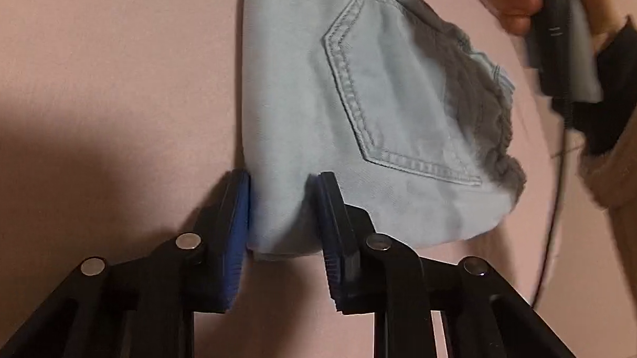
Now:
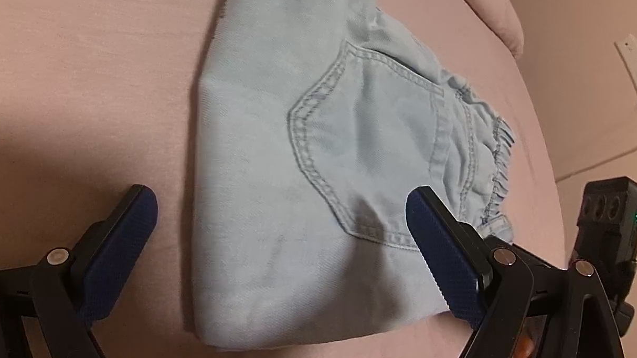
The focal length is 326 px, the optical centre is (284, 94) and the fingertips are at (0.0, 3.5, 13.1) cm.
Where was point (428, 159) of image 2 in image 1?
[441, 98]
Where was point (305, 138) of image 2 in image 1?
[344, 59]
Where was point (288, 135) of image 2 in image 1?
[326, 57]
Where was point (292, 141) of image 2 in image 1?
[330, 63]
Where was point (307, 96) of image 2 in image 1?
[337, 23]
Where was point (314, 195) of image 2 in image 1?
[350, 115]
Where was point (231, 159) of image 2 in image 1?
[276, 81]
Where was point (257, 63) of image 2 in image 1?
[291, 6]
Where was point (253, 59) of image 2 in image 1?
[287, 2]
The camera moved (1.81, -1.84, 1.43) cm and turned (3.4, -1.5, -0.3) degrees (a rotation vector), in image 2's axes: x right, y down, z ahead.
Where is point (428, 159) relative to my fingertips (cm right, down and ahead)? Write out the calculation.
In image 1: (441, 98)
Lens distortion: too large to triangulate
Depth by eye ≈ 16.6 cm
Right of the camera ≈ 8.0 cm
Down from the camera ≈ 3.6 cm
From the fingertips = (right, down, depth) - fingertips = (8.0, 3.6, 16.6) - (0.0, 3.5, 13.1) = (8.0, 0.1, 3.5) cm
Would closing now pinch that exact spot? no
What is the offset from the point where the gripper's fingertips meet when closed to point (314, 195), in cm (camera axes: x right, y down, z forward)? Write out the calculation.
In image 1: (350, 115)
Lens distortion: too large to triangulate
Depth by eye ≈ 11.9 cm
Right of the camera = (x - centre x) × depth / focal length = (314 - 284) × 11.9 / 326 = 1.1 cm
Down from the camera = (y - centre y) × depth / focal length = (195 - 94) × 11.9 / 326 = 3.7 cm
From the fingertips = (right, down, depth) - fingertips = (1.1, 3.7, 11.9) - (0.0, 3.5, 13.1) = (1.1, 0.2, -1.2) cm
Would closing now pinch that exact spot? yes
